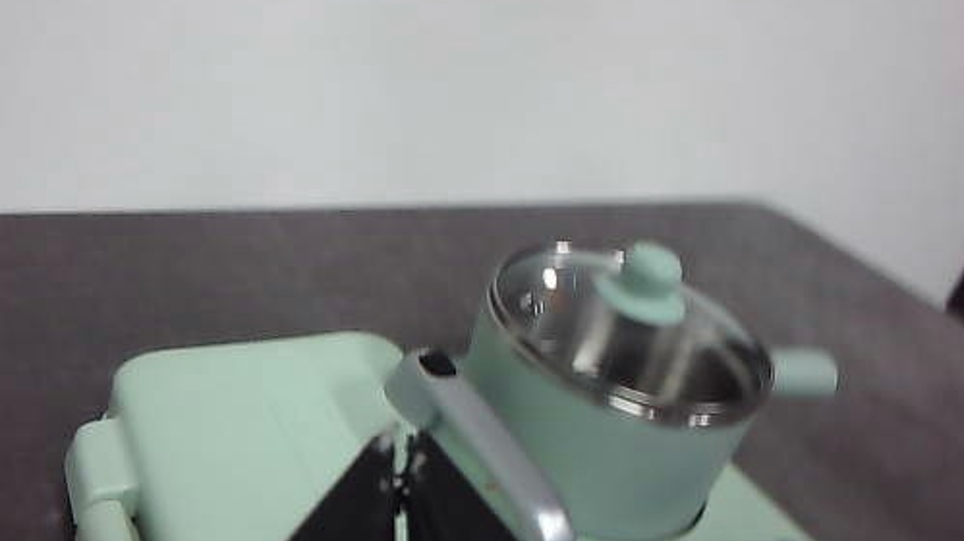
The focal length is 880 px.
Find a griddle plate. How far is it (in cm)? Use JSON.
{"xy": [234, 464], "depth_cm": 40.2}
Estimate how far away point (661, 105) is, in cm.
100.4
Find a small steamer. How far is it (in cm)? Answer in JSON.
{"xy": [619, 427], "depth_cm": 42.1}
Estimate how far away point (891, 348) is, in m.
0.858
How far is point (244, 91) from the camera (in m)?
0.765
